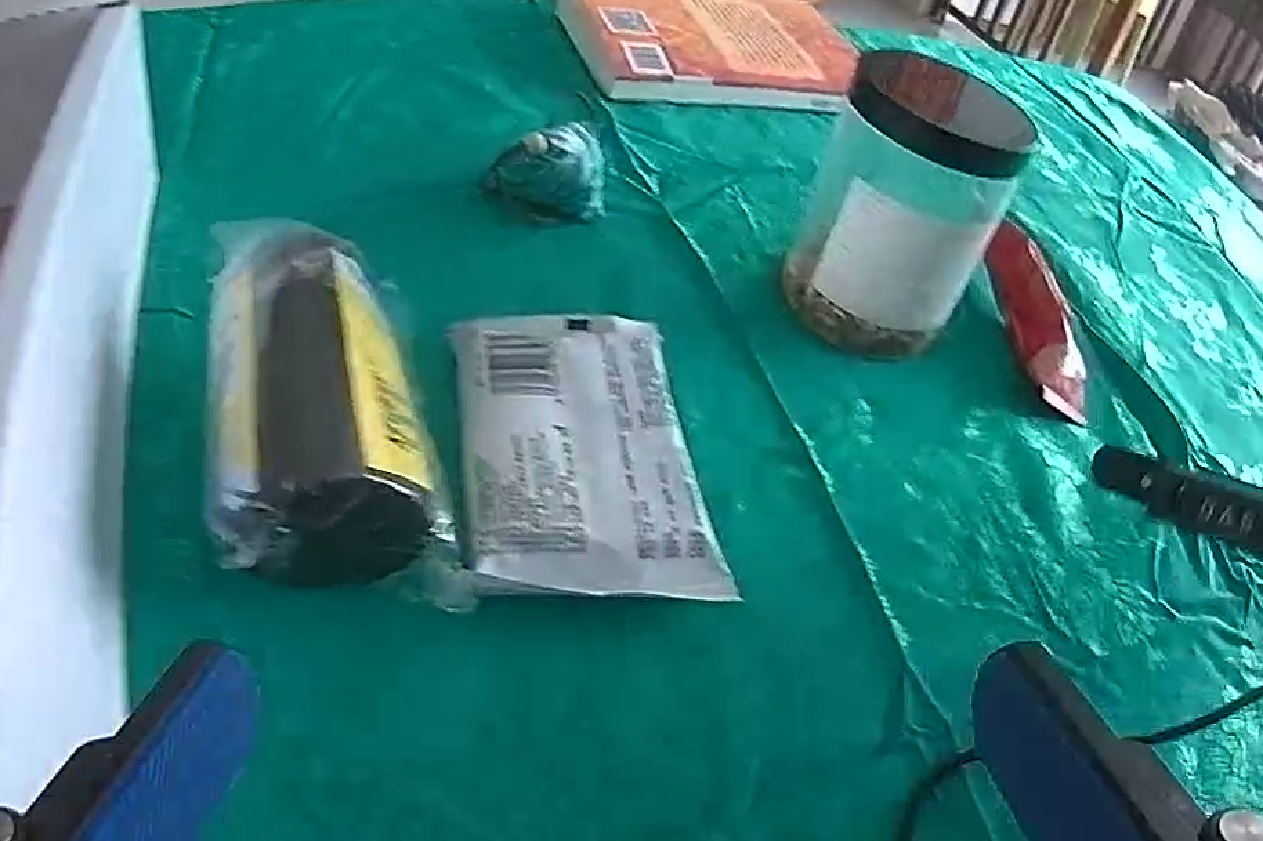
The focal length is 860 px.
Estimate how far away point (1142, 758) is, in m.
0.073
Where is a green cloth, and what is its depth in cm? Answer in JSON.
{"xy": [600, 836], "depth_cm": 21.1}
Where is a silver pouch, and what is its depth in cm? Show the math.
Position in the image: (579, 456)
Opposite edges: (462, 471), (689, 453)
Apparent size = sqrt((689 - 462)**2 + (471 - 453)**2) = 228 px
Physical size ~ 7.7 cm
Depth = focal length * physical size / apparent size = 860 * 7.7 / 228 = 29.0 cm
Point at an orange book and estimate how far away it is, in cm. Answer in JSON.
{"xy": [704, 35], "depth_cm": 53.1}
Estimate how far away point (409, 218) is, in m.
0.379
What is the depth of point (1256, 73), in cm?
240.0
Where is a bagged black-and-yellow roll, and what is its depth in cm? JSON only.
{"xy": [324, 408], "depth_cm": 22.6}
